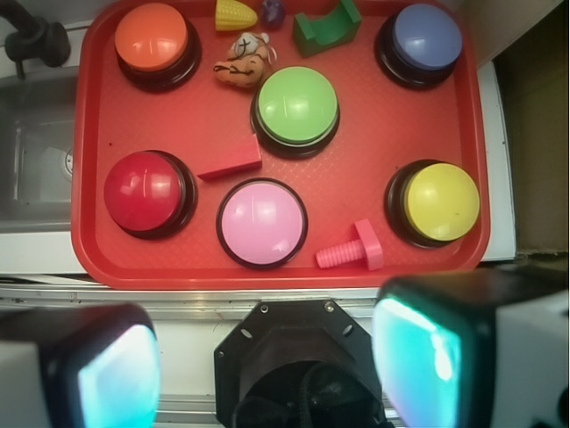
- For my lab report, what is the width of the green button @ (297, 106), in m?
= 0.071
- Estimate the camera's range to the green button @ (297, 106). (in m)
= 0.258
